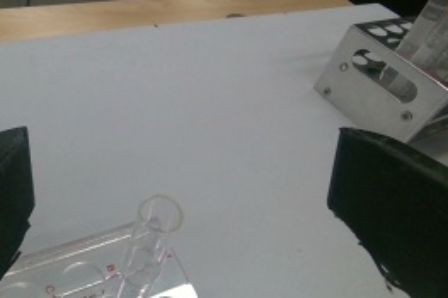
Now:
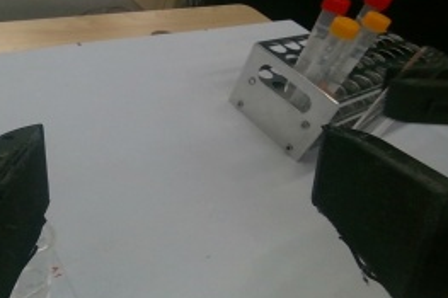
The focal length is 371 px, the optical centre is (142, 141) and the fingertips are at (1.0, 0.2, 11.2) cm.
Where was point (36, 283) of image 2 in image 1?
[148, 261]
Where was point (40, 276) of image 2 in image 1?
[150, 255]
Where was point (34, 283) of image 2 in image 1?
[144, 261]
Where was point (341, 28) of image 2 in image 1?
out of view
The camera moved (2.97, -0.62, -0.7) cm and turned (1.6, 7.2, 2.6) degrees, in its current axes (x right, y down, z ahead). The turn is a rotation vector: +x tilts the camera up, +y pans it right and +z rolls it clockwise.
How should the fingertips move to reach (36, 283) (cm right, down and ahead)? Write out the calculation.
Match in image 1: (148, 261)
Lens distortion: small
With the camera's turn undone = (148, 261) rotated by (-1.6, -7.2, -2.6) degrees = (107, 274)
Disparity in x = 107 − 36 = 71 px
Pixels from centre = 107 − 142 = -35 px
Depth = (focal length × move right − pixels from centre × move ahead) ÷ disparity = (371 × 2.97 − (-35) × (-0.7)) ÷ 71 = (1101.87 − 24.5) ÷ 71 = 1077.37 ÷ 71 = 15.2 cm
Right of the camera = (x − centre x) × depth ÷ focal length = (36 − 142) × 15.2 ÷ 371 = -4.3 cm
Down from the camera = (y − centre y) × depth ÷ focal length = (283 − 141) × 15.2 ÷ 371 = 5.8 cm
From the fingertips = (right, down, depth) − fingertips = (-4.3, 5.8, 15.2) − (1.0, 0.2, 11.2) = (-5.3, 5.6, 4.0) cm
Between the fingers? no
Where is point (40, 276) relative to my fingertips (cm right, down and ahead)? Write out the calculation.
Match in image 1: (150, 255)
Lens distortion: small
With the camera's turn undone = (150, 255) rotated by (-1.6, -7.2, -2.6) degrees = (109, 268)
Disparity in x = 109 − 40 = 69 px
Pixels from centre = 109 − 142 = -33 px
Depth = (focal length × move right − pixels from centre × move ahead) ÷ disparity = (371 × 2.97 − (-33) × (-0.7)) ÷ 69 = (1101.87 − 23.1) ÷ 69 = 1078.77 ÷ 69 = 15.6 cm
Right of the camera = (x − centre x) × depth ÷ focal length = (40 − 142) × 15.6 ÷ 371 = -4.3 cm
Down from the camera = (y − centre y) × depth ÷ focal length = (276 − 141) × 15.6 ÷ 371 = 5.7 cm
From the fingertips = (right, down, depth) − fingertips = (-4.3, 5.7, 15.6) − (1.0, 0.2, 11.2) = (-5.3, 5.5, 4.4) cm
Between the fingers? no
